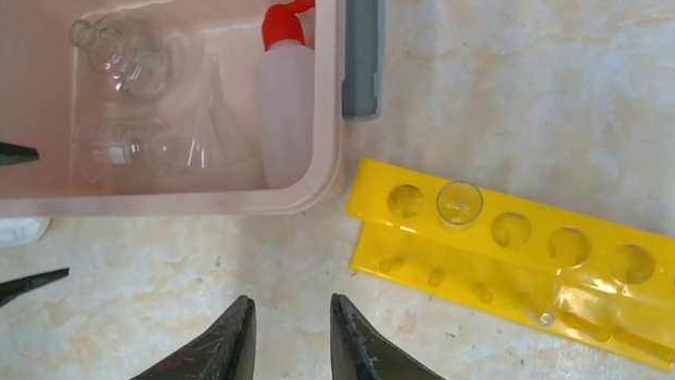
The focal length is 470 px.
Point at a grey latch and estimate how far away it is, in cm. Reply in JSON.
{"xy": [363, 50], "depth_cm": 26.4}
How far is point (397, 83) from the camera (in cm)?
38.3
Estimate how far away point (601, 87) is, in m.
0.339
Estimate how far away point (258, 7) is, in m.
0.412
